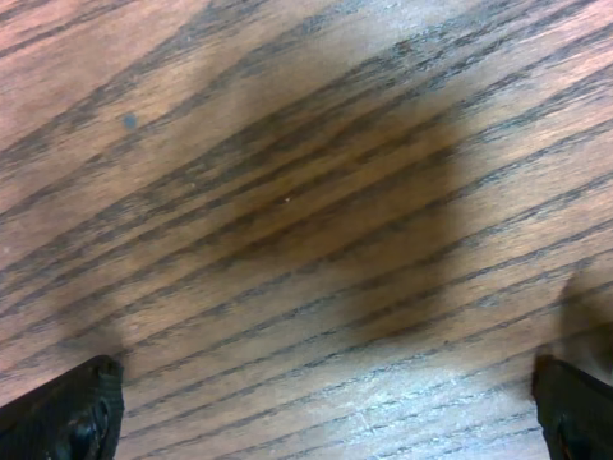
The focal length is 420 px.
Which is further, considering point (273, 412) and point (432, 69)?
point (273, 412)

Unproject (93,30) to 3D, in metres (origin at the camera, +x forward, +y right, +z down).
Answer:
(0.085, -0.042, -0.040)

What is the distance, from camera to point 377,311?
0.093m

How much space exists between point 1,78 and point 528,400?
0.136m

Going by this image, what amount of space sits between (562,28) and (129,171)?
3.59 inches

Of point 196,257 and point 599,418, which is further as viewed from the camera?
point 196,257

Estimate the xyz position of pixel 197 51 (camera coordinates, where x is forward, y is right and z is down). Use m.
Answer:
(0.083, -0.021, -0.035)

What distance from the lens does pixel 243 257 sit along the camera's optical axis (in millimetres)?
93

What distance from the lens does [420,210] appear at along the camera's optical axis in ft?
0.281

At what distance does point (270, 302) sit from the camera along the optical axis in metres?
0.095

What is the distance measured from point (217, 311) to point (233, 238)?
18 millimetres

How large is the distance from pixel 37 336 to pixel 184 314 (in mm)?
38

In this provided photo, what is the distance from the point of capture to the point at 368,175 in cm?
8.5

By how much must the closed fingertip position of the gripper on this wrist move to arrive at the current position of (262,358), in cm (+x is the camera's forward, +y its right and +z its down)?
(0.5, -1.8, -0.4)

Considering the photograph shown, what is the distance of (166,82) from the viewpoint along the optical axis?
3.37 inches

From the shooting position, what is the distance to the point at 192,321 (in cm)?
9.9

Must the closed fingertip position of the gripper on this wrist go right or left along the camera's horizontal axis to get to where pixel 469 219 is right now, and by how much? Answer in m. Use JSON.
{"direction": "right", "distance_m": 0.027}

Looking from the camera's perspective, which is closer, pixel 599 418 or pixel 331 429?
pixel 599 418

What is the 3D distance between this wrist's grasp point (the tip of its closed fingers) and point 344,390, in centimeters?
0.6

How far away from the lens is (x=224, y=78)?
8.4 centimetres

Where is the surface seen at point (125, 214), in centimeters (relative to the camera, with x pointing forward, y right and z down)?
(9.4, -3.9, -0.4)

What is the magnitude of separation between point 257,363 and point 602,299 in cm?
8.0

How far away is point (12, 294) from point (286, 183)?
7.2 centimetres

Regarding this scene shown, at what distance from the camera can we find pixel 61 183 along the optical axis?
3.71 inches
